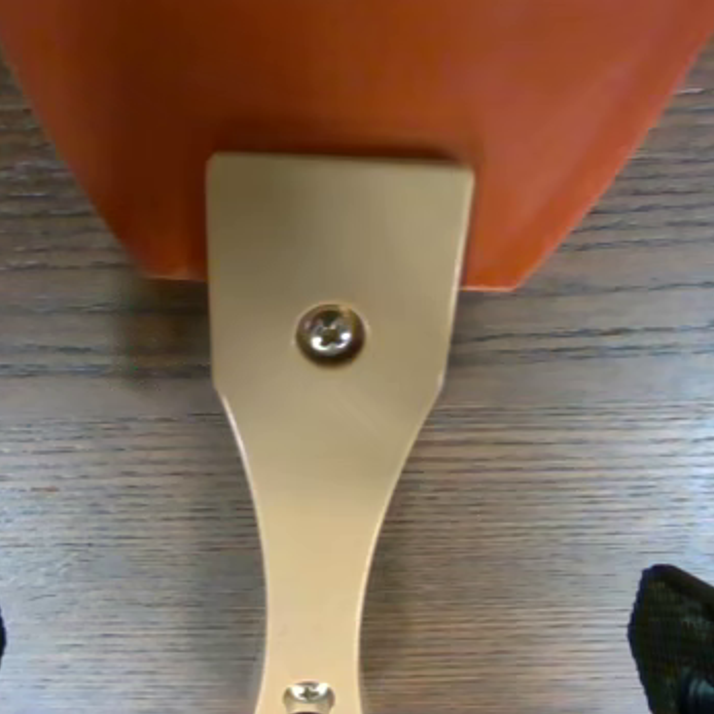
### Which half of the picture (left or right) would you mask so that the orange blade at (513, 85) disappears?
right

### From which side of the photo should a sideways-moving cover start so that the orange-bladed scraper at (344, 153) stays visible longer than the orange blade at (513, 85), left or right?
right

